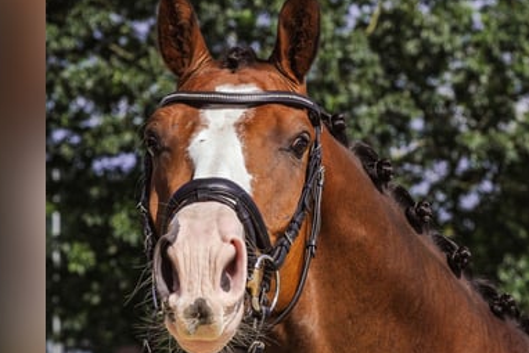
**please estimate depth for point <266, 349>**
7.7 feet.

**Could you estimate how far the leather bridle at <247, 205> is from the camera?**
7.2 feet.

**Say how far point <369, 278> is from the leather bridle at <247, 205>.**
0.9 feet.

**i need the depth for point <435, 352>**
7.9 feet.

